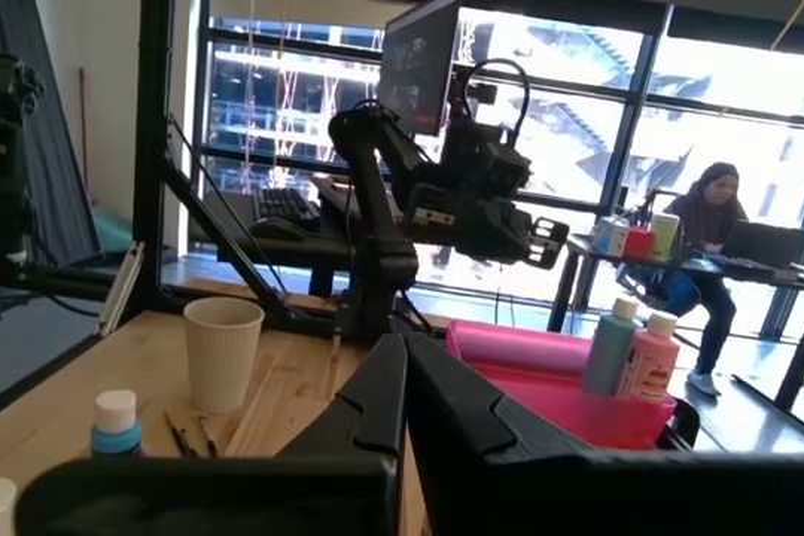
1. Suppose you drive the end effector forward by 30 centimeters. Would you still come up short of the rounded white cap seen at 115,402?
Nope
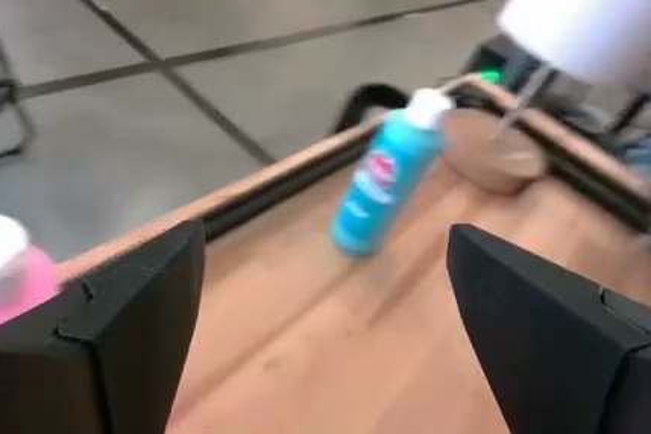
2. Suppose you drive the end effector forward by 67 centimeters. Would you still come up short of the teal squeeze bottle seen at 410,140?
Nope
